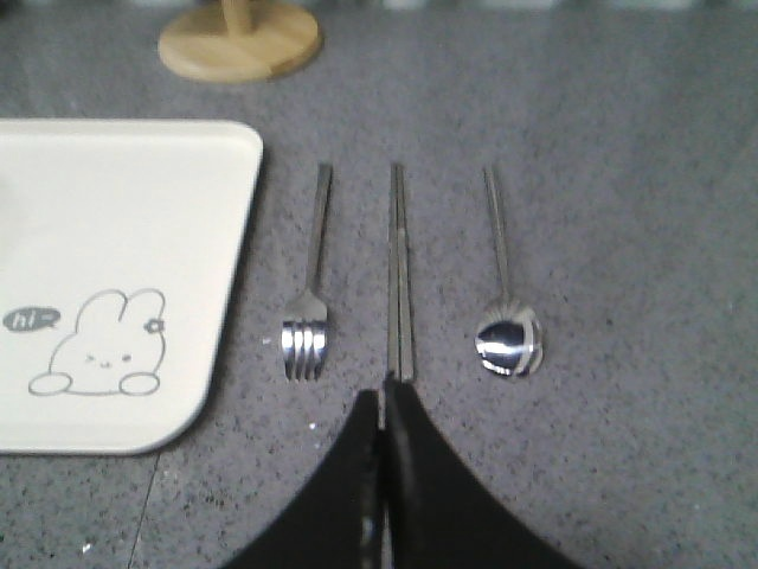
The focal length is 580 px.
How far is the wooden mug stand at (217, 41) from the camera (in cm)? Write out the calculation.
Real size ≈ 14.4 cm
Opposite edges: (159, 41), (321, 41)
Size in the image = 321 - 159 = 162 px
Depth = focal length · real size / size in the image = 580 · 14.4 / 162 = 51.6 cm
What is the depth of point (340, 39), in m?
0.550
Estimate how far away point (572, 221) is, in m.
0.390
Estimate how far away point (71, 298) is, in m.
0.347
